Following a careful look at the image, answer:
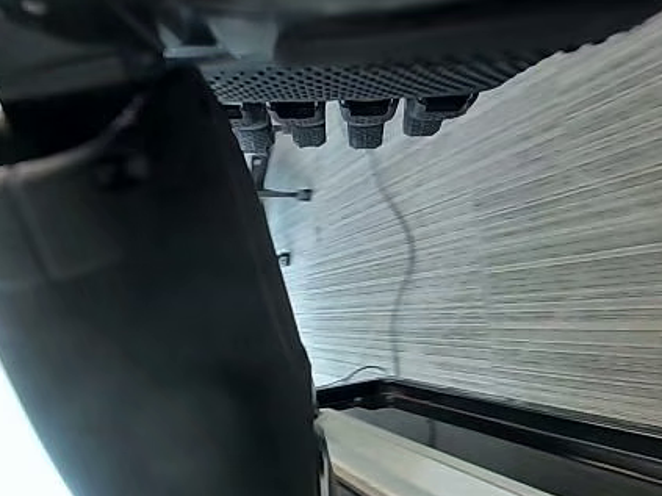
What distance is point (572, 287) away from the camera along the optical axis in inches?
31.47

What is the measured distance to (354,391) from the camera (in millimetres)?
568

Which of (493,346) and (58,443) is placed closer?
(58,443)

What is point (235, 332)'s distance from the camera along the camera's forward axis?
0.064 m

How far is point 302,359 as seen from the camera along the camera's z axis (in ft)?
0.248

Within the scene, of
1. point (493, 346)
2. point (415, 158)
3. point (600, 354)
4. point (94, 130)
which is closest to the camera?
point (94, 130)

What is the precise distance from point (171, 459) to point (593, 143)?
2.758ft

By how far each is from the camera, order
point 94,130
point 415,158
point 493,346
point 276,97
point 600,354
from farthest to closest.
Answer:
point 415,158 → point 493,346 → point 600,354 → point 276,97 → point 94,130

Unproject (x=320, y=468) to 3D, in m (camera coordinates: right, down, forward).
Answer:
(-0.002, 0.037, 0.081)

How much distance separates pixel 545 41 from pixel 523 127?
90.1 cm

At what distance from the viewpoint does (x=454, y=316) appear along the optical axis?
107.2 centimetres

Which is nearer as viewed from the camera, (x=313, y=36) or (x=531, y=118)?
(x=313, y=36)

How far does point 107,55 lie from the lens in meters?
0.055

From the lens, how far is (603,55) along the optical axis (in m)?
0.732

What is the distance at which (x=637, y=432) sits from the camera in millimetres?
317

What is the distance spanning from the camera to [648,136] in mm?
674

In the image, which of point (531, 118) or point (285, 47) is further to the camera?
point (531, 118)

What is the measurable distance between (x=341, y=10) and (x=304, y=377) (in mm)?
52

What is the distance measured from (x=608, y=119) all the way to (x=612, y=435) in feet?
1.867

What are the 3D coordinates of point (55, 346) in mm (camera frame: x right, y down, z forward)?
(-32, 11, 56)

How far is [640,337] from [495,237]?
319 mm

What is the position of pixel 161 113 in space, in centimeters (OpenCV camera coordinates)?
(-2.0, -1.6, 5.6)

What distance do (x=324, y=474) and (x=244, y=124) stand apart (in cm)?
8.1
